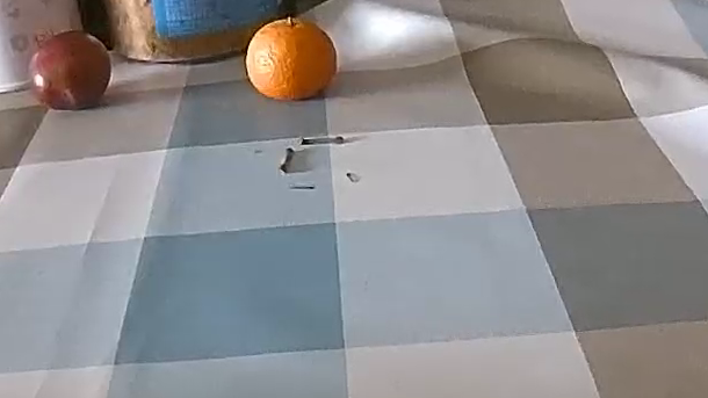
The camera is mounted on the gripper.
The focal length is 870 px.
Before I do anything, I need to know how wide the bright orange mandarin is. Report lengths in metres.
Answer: 0.038
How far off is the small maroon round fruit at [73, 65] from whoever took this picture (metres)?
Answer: 0.359
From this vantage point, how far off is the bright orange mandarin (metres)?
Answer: 0.347
